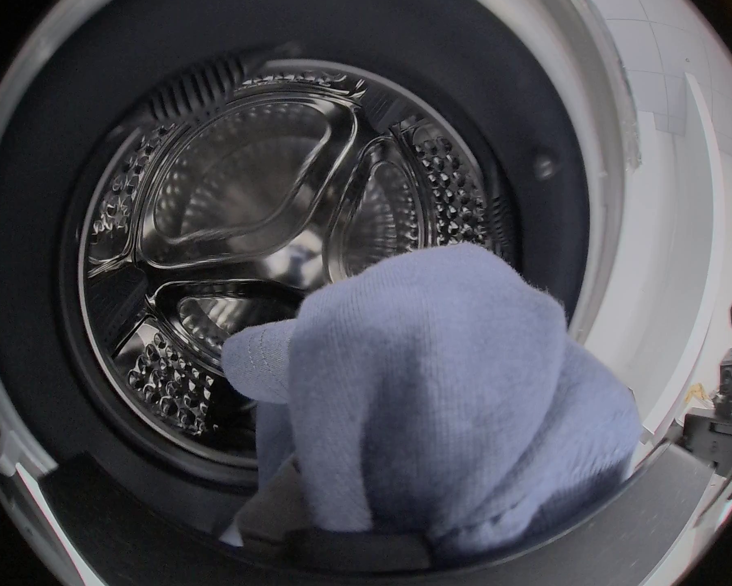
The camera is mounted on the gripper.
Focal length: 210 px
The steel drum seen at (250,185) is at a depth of 249 millimeters.
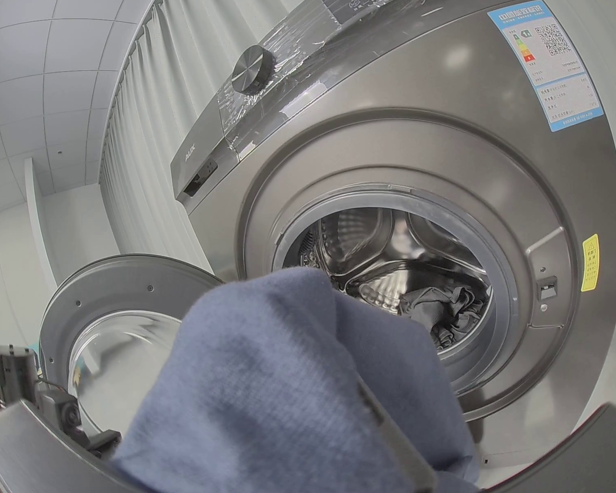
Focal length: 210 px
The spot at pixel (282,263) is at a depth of 297 millimeters.
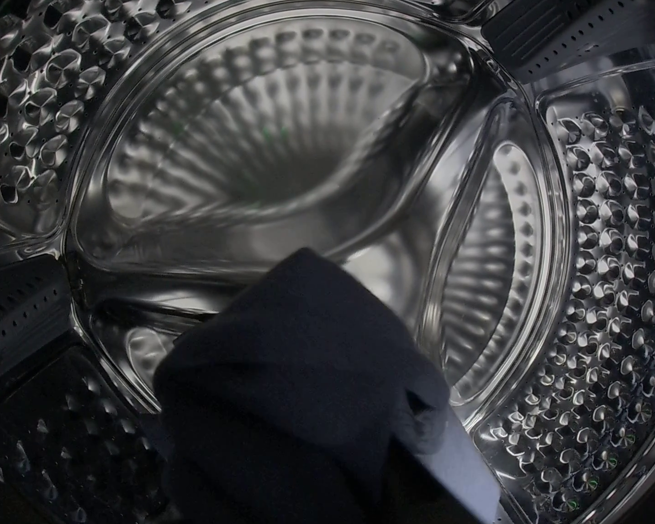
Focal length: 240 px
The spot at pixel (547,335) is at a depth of 209 millimeters.
